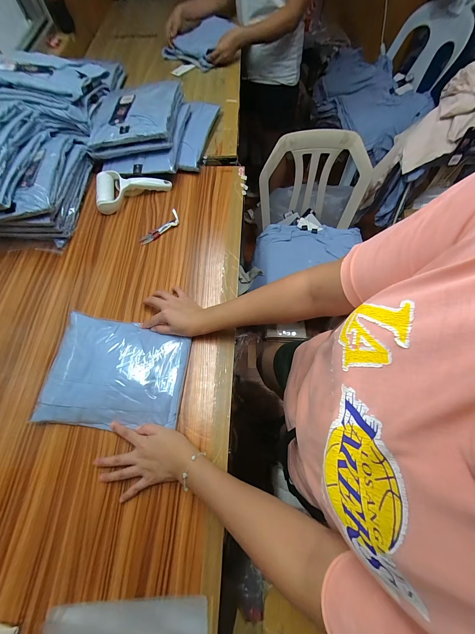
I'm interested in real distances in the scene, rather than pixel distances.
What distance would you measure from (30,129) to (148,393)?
0.657 m

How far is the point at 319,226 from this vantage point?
3.758 ft

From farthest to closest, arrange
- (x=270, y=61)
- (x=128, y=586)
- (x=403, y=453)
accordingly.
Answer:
(x=270, y=61) → (x=128, y=586) → (x=403, y=453)

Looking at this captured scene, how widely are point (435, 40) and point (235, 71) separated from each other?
135.8 cm

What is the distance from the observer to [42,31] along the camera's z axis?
2.913 ft

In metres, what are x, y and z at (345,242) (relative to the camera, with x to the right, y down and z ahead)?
(0.473, -0.325, 1.120)

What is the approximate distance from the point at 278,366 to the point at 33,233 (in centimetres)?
71.6

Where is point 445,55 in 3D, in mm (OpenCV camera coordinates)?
(1097, -1381, 1362)

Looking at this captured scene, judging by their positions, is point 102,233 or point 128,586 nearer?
point 128,586

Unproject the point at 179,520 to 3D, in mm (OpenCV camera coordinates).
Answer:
(-97, 334, 411)

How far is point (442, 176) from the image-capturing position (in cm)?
109.0

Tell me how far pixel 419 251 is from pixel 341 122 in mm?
1760

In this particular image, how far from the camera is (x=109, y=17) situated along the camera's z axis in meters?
0.954

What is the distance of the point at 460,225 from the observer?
0.194 metres

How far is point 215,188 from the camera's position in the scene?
26.80 inches

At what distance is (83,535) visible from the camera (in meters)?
0.406

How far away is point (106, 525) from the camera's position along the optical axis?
41.0 centimetres

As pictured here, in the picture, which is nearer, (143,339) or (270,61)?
(143,339)

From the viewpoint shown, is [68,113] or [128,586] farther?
[68,113]

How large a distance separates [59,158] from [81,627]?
86.5 cm

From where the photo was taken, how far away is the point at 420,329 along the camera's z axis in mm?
187

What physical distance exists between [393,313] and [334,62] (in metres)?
2.048

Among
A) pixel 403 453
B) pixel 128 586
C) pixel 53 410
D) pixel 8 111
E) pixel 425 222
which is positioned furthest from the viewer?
pixel 8 111
